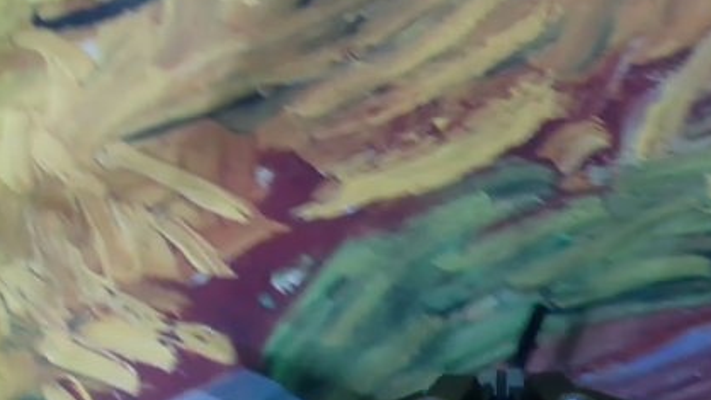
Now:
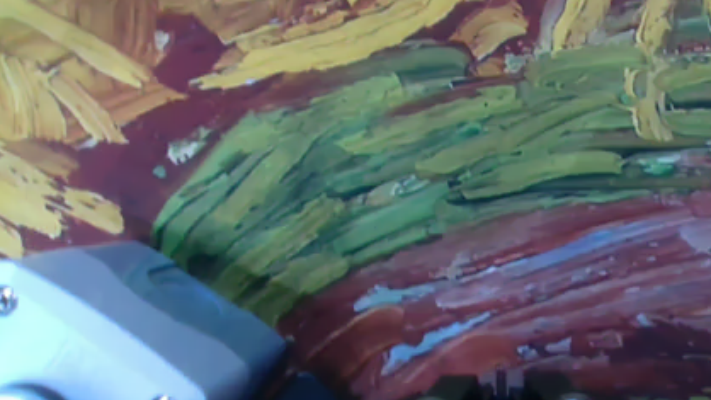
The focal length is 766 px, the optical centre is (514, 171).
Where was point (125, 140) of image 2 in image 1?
[233, 274]
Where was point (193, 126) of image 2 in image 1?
[296, 256]
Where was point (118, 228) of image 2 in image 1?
[229, 359]
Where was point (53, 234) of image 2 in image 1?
[168, 368]
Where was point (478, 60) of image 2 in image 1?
[565, 174]
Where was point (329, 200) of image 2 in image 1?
[427, 317]
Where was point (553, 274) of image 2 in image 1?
[651, 378]
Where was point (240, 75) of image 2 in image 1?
[339, 204]
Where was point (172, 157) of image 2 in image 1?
[278, 287]
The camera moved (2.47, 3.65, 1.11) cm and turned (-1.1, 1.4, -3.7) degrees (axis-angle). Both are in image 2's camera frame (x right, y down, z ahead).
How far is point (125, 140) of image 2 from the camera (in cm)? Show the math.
Same point in image 1: (233, 274)
Lens distortion: small
Corrected for the turn = (233, 274) rotated by (1.1, -1.4, 3.7) degrees = (207, 241)
Shift in y = 241 - 140 = 101 px
Pixels from centre = 241 - 171 = 70 px
Depth = (focal length * move down - pixels from centre * move ahead) / shift = (766 * 3.65 - 70 * 1.11) / 101 = (2795.9 - 77.7) / 101 = 2718.2 / 101 = 26.9 cm
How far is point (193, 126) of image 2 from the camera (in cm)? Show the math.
Same point in image 1: (296, 256)
Lens distortion: small
Corrected for the turn = (296, 256) rotated by (1.1, -1.4, 3.7) degrees = (271, 227)
Shift in y = 227 - 126 = 101 px
Pixels from centre = 227 - 171 = 56 px
Depth = (focal length * move down - pixels from centre * move ahead) / shift = (766 * 3.65 - 56 * 1.11) / 101 = (2795.9 - 62.16) / 101 = 2733.74 / 101 = 27.1 cm
